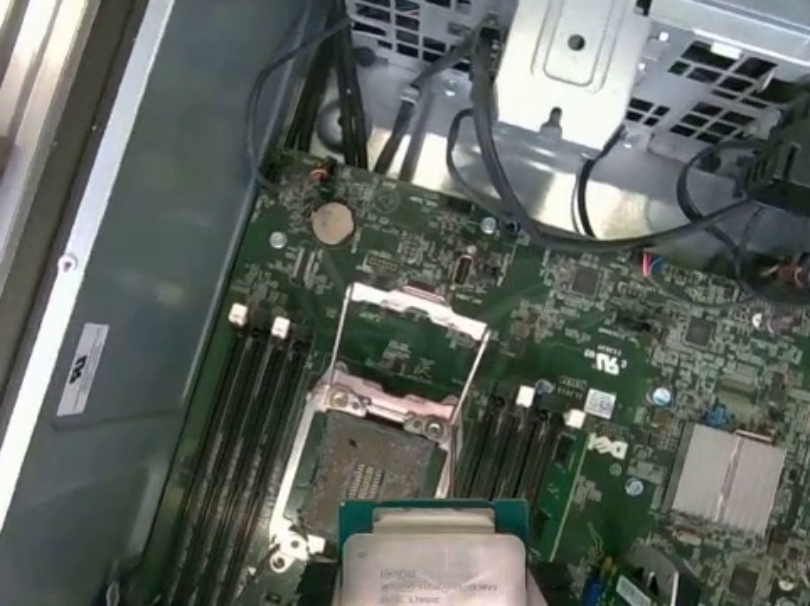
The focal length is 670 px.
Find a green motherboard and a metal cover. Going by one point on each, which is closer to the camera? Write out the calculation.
Green motherboard: at (672, 426), depth ≈ 31.2 cm
Metal cover: at (431, 603), depth ≈ 15.4 cm
Compare the depths: 15.4 < 31.2
Answer: metal cover
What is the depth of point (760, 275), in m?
0.312
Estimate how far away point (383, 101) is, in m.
0.341
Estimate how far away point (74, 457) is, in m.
0.221
